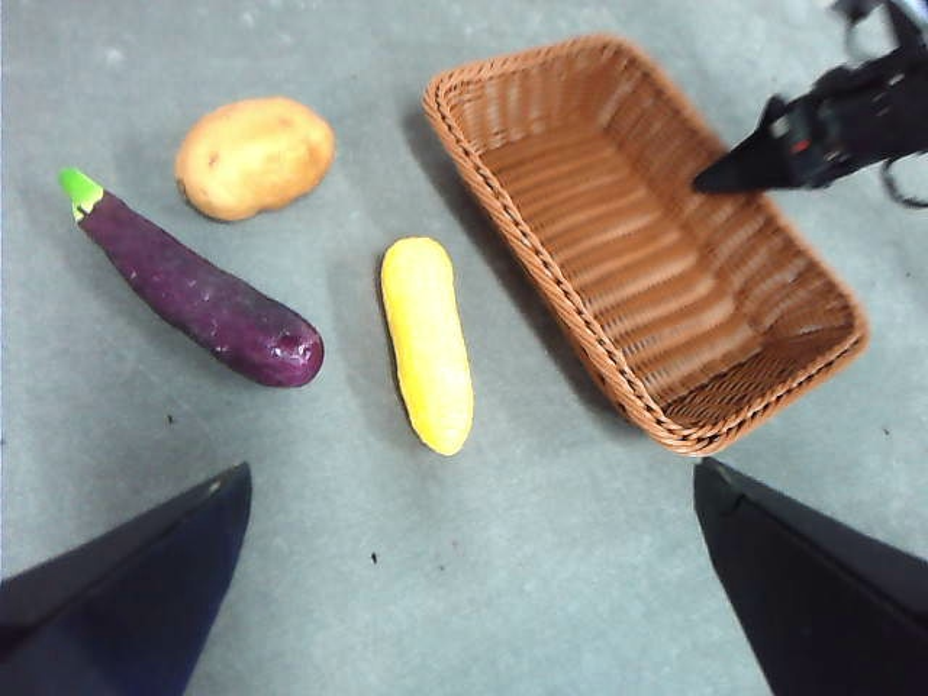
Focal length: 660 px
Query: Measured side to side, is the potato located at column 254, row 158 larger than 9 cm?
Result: no
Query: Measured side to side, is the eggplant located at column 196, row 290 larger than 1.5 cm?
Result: yes
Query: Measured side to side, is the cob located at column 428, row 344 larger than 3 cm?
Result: yes
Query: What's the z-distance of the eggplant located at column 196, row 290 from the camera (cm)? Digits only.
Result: 33.5
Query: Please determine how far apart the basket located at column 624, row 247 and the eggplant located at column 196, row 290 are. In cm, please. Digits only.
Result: 29.7
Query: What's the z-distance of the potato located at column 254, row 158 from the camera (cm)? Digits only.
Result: 36.8
